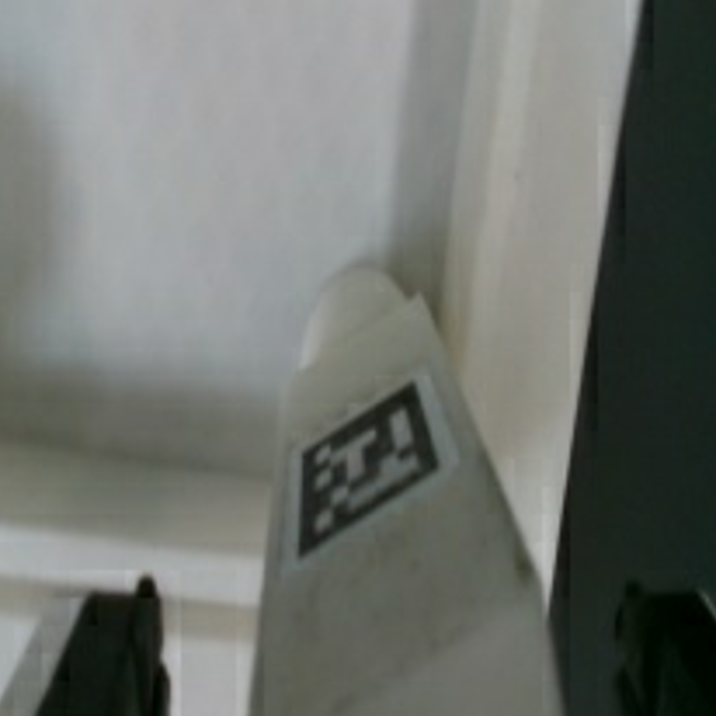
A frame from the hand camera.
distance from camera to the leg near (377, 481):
7.6 centimetres
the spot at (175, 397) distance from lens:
14.1 centimetres
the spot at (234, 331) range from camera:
14.0 centimetres
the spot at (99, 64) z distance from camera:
12.7 centimetres
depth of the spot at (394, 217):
13.9 centimetres
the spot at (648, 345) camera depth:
15.2 centimetres
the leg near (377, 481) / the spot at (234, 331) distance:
7.4 centimetres
